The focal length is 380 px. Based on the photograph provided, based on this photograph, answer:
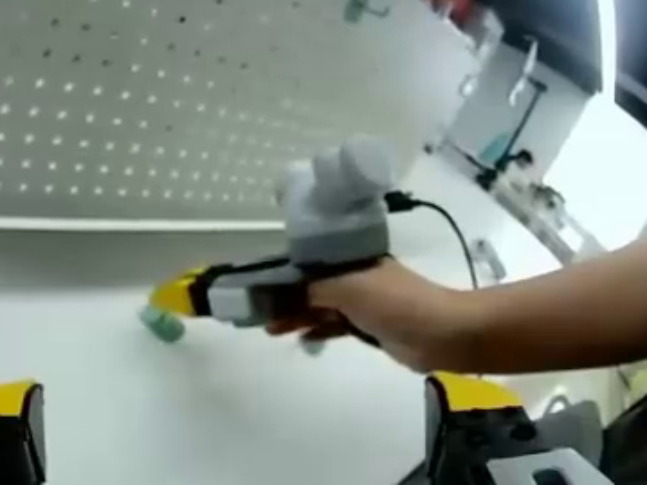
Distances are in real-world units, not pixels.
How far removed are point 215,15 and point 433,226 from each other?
787mm

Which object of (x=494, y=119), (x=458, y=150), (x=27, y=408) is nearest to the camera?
(x=27, y=408)

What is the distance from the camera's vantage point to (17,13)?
167 mm

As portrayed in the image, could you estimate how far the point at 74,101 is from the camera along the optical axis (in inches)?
9.72

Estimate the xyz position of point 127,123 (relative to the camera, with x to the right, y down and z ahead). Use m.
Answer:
(-0.171, -0.105, 0.294)

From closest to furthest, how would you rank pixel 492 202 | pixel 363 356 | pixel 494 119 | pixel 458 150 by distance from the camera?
1. pixel 363 356
2. pixel 492 202
3. pixel 458 150
4. pixel 494 119

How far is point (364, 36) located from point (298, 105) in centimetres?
11.7

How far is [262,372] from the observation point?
33.8 cm

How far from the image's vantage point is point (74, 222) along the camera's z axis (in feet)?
1.099

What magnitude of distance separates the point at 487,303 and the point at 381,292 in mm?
69

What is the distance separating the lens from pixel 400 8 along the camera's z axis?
40.1 cm

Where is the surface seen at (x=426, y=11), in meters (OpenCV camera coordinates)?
(0.155, -0.296, 0.434)

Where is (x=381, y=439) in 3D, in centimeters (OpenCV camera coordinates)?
(6.7, 19.4, 34.5)

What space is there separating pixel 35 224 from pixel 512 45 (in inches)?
225.96

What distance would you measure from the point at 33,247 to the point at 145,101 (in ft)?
0.578

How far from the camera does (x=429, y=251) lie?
0.799 metres

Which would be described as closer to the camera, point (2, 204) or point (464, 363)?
point (464, 363)

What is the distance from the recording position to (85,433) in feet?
0.662

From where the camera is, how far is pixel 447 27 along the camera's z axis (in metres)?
0.485

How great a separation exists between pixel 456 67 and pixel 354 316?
0.514 m

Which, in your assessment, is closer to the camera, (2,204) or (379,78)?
(2,204)

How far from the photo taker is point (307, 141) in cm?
46.3

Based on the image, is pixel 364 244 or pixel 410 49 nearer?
pixel 364 244
